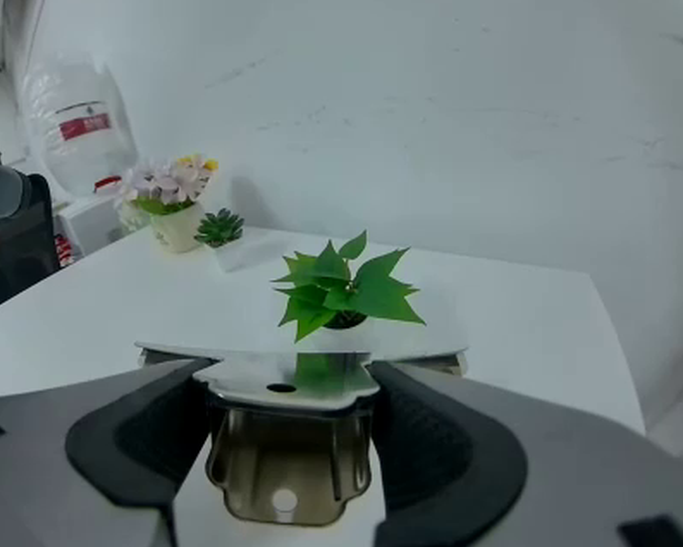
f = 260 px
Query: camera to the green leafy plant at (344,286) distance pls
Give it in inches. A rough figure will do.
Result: 8 inches
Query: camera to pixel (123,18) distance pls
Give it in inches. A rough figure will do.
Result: 14 inches
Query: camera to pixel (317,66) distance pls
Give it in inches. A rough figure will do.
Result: 13 inches
